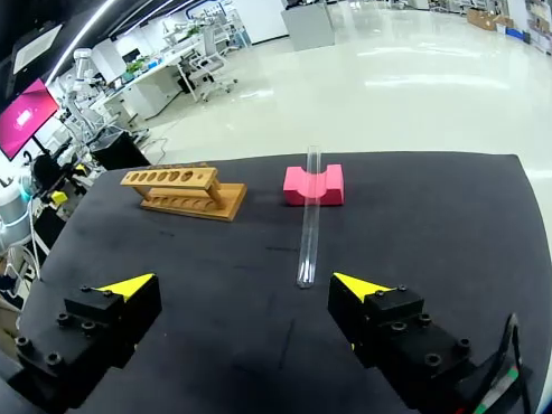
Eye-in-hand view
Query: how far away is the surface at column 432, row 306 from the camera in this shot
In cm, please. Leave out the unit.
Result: 20.1
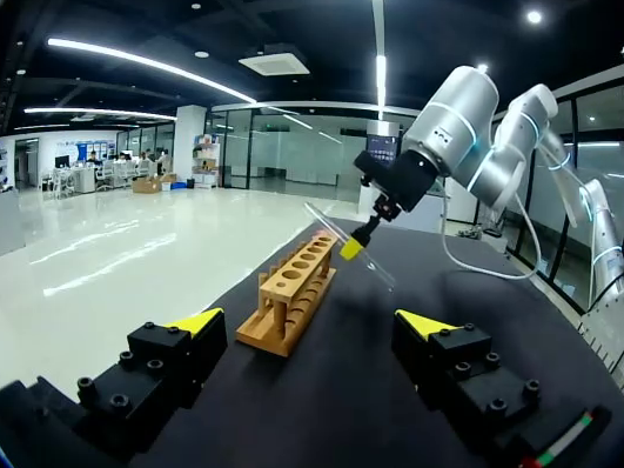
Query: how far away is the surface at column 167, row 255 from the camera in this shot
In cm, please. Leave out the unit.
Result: 241.8
